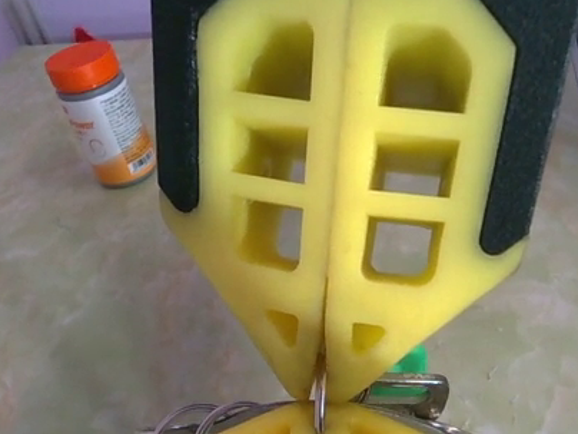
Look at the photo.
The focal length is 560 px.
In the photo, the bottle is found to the left of the gripper.
